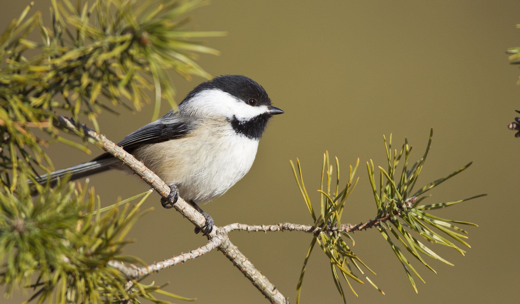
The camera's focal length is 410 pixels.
Estimate how far the bare twig at (168,262) lies from the pine branch at (314,229) in the physical scene. Give it in inches. Roughly is fine. Spell it out.
Answer:
three inches
Looking at this photo, what's the depth of the bare twig at (168,262)? Give it in inches. Roughly is fine. Spell it out.
Answer:
seven inches
Which is nearer to us in this shot, pixel (107,66) or the pine branch at (314,229)?
Answer:
pixel (107,66)
So is pixel (34,216) further from the camera than 13 inches, would you say? Yes or no?
Answer:
no
